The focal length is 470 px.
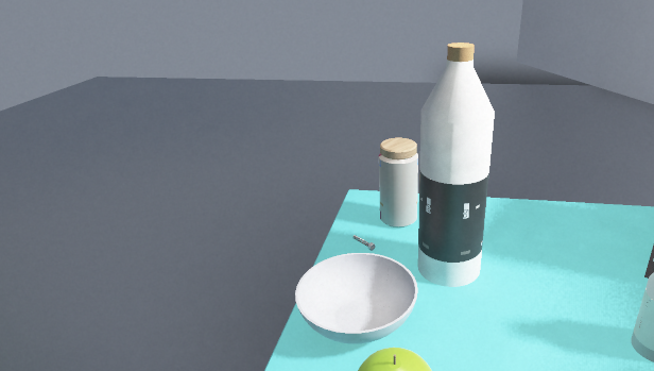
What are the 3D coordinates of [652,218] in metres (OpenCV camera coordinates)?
(0.538, 0.055, 0.722)

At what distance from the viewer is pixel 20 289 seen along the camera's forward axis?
7.246ft

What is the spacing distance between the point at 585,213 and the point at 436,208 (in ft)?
1.148

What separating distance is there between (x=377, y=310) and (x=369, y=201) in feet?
0.956

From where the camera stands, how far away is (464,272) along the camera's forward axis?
1.996 feet

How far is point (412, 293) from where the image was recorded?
1.834 feet

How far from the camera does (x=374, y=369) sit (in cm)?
42.3

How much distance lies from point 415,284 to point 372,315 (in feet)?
0.227

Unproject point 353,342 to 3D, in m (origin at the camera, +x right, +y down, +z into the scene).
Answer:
(0.030, 0.172, 0.513)

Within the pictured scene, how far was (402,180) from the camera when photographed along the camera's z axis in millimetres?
713

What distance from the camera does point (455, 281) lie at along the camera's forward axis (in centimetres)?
61.3

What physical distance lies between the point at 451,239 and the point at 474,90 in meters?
0.190

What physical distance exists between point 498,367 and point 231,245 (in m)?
2.007

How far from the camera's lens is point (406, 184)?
71.7 cm

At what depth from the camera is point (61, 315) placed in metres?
2.029

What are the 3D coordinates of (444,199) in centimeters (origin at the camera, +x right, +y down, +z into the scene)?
(14.5, 1.7, 56.3)

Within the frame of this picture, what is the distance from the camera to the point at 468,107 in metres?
0.513
